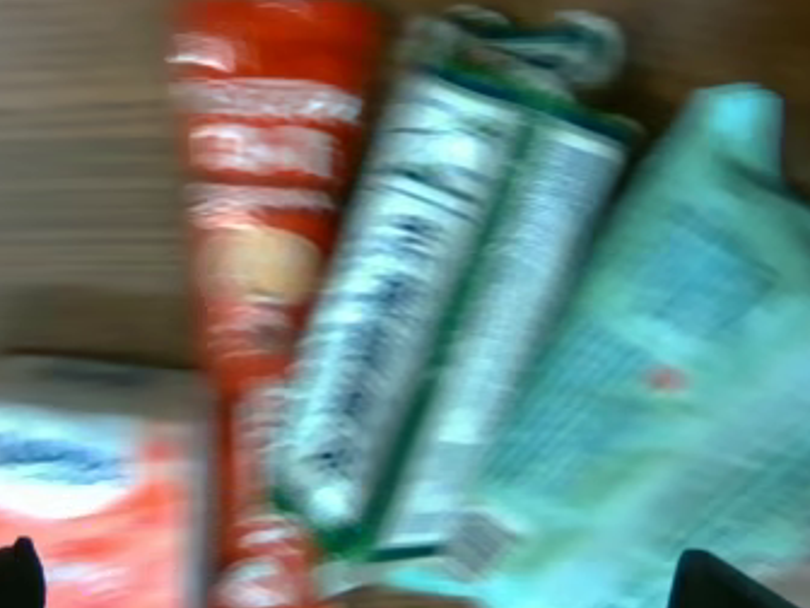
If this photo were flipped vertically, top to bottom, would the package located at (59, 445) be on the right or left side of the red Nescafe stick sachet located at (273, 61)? left
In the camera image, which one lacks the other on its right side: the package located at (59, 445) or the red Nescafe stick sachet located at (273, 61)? the red Nescafe stick sachet
